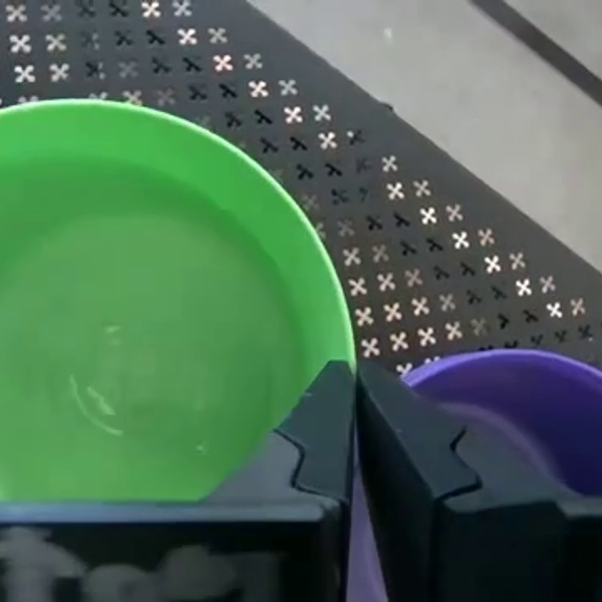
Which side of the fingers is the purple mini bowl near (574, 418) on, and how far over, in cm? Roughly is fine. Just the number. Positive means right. 7
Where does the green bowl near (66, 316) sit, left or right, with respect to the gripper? left
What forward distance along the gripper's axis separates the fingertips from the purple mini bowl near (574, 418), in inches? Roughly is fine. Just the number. 2
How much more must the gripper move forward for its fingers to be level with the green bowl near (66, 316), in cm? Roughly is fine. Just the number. 5
